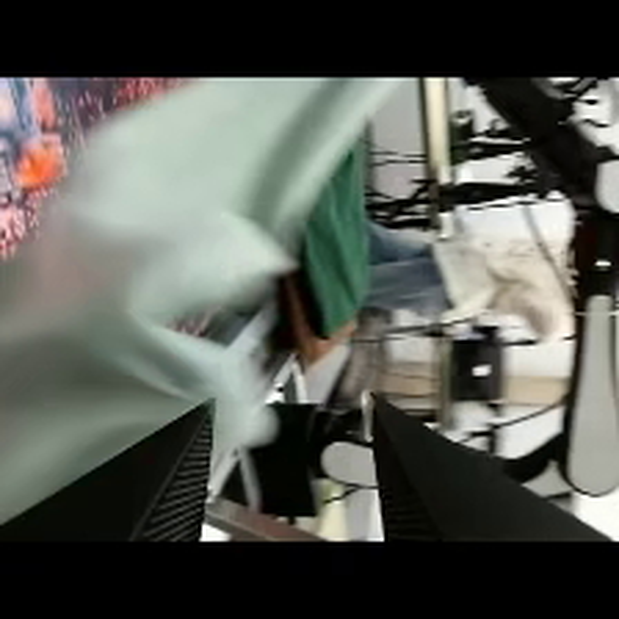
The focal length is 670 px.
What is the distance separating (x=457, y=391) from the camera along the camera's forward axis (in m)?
3.043

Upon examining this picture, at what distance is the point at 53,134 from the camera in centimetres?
48.8

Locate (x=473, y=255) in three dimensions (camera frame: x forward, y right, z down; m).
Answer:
(2.085, 0.584, -0.202)

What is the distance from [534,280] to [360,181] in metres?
1.219

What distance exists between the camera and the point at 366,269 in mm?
1035

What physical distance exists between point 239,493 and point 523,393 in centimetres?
409.0

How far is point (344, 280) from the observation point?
0.964 m

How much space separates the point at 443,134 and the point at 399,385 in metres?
2.450

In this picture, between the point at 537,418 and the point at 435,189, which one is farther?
the point at 537,418

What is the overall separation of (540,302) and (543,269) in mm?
140

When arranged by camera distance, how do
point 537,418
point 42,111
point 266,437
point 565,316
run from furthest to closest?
point 537,418 → point 565,316 → point 266,437 → point 42,111

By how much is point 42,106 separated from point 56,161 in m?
0.039

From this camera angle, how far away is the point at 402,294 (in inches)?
84.24

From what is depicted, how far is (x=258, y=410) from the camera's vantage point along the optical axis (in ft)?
2.712

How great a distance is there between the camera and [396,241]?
2294 millimetres

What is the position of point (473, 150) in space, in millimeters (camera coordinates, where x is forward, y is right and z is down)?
(2854, 799, -729)

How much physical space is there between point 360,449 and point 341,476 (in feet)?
0.145

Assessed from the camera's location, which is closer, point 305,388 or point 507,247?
point 305,388

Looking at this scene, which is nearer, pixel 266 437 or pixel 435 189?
pixel 266 437

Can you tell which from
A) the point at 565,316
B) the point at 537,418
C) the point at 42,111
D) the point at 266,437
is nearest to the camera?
the point at 42,111

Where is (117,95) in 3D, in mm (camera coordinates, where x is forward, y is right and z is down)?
(567, -146, -192)

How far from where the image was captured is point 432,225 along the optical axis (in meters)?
2.481

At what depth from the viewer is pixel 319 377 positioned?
113.9 centimetres
